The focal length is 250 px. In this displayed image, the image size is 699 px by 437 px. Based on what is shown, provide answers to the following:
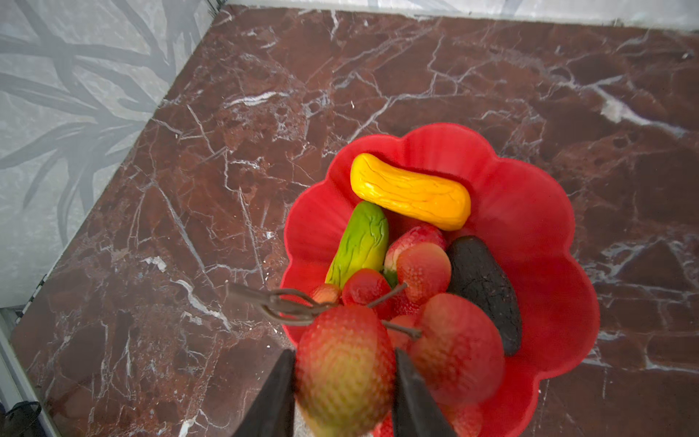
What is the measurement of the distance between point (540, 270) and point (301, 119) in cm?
32.7

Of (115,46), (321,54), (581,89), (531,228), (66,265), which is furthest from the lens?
(115,46)

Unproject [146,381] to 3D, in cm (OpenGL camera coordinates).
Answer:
(-24.6, -19.3, -31.3)

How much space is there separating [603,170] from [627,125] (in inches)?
1.98

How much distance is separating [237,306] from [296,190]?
0.509 feet

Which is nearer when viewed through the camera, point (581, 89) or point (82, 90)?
point (581, 89)

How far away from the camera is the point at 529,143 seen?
261 mm

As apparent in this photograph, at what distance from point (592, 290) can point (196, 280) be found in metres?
0.407

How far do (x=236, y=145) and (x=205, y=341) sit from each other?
0.266 meters

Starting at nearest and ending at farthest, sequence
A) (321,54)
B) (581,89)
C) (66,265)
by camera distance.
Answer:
(581,89) < (321,54) < (66,265)

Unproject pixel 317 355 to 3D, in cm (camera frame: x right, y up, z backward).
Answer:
(-0.7, -3.9, -7.6)

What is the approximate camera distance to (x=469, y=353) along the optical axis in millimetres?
108

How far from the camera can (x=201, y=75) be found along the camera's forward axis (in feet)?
1.552

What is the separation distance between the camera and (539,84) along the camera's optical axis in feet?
0.908

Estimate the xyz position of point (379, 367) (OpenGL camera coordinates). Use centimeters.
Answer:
(1.2, -4.2, -7.5)

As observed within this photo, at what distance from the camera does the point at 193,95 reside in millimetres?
462

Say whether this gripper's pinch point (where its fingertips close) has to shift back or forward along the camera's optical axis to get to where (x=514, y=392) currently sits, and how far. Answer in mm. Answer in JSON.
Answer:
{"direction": "forward", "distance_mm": 80}

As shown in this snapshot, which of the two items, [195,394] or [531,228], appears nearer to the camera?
[531,228]

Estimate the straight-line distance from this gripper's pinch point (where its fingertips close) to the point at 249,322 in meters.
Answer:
0.237

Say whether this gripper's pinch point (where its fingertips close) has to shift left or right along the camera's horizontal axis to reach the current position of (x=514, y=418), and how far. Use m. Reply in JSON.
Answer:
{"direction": "right", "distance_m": 0.119}

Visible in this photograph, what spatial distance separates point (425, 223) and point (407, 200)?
1.20 inches

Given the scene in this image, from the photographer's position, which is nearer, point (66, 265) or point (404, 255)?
point (404, 255)

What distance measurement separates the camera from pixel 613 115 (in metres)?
0.246

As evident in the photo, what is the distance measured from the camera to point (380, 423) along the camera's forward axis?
76 mm

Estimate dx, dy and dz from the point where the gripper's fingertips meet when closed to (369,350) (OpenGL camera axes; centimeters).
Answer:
(1.0, 1.3, 1.8)

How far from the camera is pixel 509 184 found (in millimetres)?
218

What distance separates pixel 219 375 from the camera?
0.941ft
